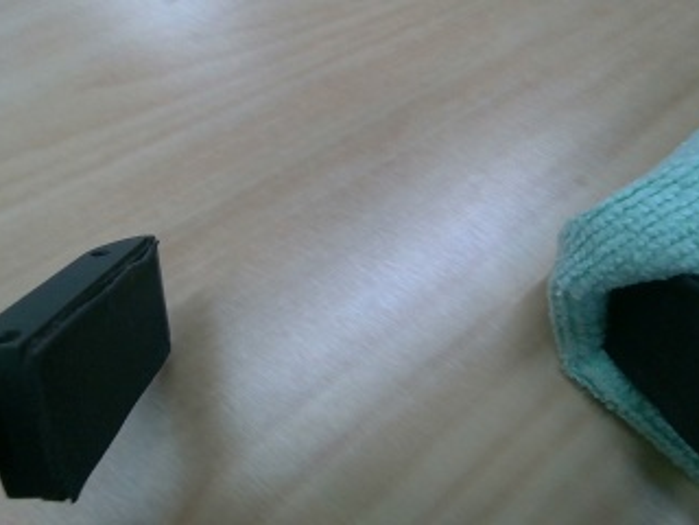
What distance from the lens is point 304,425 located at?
3.72 inches

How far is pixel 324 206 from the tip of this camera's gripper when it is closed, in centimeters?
1.6

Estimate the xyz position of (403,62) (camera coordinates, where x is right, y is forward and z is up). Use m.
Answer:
(0.015, 0.133, 0.056)

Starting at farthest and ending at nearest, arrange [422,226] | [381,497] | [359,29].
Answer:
1. [359,29]
2. [422,226]
3. [381,497]

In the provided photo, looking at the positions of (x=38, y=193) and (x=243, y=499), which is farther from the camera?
(x=38, y=193)

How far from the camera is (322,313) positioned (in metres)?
0.104

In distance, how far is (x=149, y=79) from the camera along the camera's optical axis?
13.3cm

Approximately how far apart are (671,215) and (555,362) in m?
0.039

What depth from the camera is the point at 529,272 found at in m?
0.106

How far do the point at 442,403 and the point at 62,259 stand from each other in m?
0.092

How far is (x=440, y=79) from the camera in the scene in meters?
0.130

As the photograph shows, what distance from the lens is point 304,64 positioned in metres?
0.134

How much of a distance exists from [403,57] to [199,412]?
10.6 cm

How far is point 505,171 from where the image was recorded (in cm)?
11.7

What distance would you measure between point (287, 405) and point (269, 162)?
6.0 cm

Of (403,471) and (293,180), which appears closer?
(403,471)

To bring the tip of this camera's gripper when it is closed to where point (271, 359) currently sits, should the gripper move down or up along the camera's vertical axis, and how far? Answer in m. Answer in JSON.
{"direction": "down", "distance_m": 0.025}

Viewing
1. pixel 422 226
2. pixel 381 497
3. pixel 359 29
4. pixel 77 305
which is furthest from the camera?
pixel 359 29

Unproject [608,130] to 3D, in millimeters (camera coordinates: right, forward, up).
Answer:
(67, 121, 34)

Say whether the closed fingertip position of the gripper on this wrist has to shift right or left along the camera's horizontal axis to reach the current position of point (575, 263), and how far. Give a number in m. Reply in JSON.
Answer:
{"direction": "right", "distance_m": 0.033}

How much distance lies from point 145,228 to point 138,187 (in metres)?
0.012

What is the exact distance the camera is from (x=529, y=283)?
105mm

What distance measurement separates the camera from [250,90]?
5.13 inches

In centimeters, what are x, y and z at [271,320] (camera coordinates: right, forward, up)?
(-1.7, 10.4, -1.3)

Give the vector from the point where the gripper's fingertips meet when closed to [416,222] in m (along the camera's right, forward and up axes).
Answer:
(0.010, 0.004, 0.005)

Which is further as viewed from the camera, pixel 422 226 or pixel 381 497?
pixel 422 226

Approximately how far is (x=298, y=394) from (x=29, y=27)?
0.138 metres
